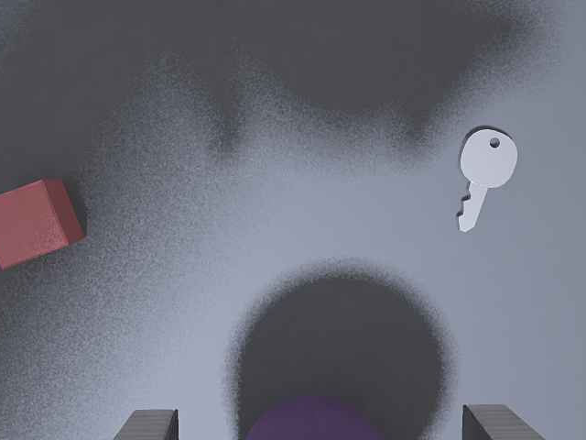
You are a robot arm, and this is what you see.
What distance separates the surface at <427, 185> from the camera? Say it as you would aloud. twenty-four centimetres
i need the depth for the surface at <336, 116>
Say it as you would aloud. twenty-four centimetres
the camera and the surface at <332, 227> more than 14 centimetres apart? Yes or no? yes
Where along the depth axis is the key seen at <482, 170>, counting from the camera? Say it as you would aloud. twenty-four centimetres
